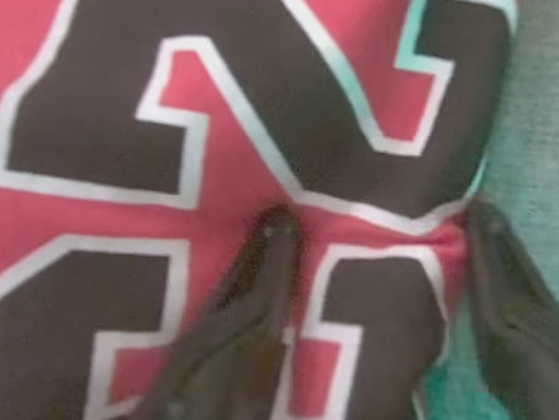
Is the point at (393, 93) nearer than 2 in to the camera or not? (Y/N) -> N.
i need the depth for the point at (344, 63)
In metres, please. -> 0.089 m.
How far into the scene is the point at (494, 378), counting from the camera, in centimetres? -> 7.9 cm.
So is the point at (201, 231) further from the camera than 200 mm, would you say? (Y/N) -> N.
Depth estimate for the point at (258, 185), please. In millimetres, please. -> 95 mm.
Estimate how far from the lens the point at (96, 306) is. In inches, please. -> 3.8 in.
